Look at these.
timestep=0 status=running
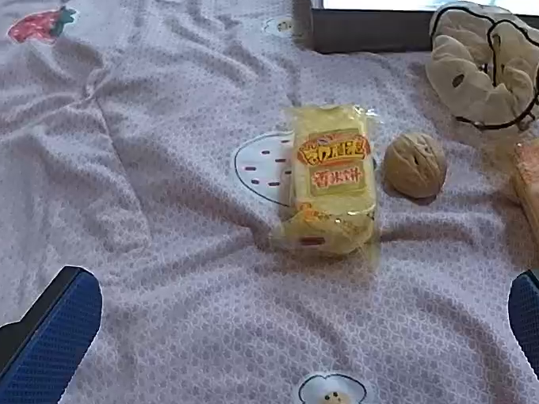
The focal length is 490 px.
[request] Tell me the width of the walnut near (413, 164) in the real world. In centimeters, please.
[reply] 3.4 centimeters
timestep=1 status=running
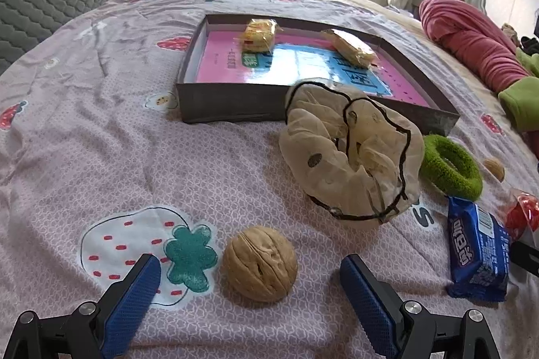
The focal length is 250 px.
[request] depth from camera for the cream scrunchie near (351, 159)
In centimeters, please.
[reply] 13.5 centimeters
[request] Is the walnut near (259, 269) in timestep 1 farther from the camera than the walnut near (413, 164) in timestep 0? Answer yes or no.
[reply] no
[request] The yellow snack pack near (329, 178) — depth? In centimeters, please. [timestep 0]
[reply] 23.2 centimeters
